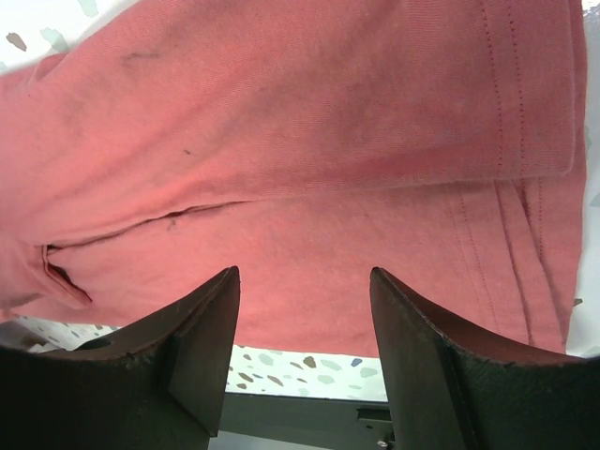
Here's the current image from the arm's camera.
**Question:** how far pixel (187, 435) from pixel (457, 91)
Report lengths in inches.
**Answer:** Best guess: 5.3 in.

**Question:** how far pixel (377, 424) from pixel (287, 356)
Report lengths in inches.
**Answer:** Best guess: 4.0 in.

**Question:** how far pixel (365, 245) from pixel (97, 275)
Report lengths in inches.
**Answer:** Best guess: 10.2 in.

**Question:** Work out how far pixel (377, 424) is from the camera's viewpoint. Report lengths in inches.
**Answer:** About 13.0 in.

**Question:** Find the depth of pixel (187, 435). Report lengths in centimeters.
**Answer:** 8.5 cm or so.

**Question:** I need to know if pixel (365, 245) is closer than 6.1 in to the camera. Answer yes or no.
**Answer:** No

